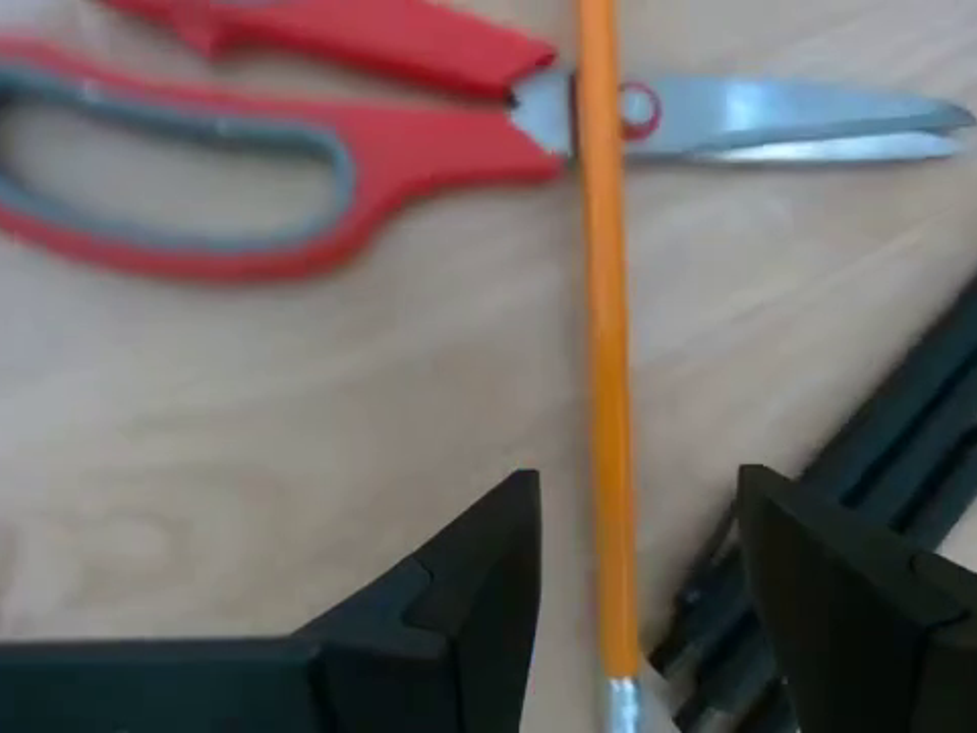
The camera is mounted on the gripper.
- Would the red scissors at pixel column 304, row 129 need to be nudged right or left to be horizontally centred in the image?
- Right.
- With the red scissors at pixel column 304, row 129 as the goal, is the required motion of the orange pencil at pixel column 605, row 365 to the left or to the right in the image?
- Left.
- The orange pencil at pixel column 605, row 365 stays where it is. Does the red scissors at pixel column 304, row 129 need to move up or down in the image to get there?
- Down.
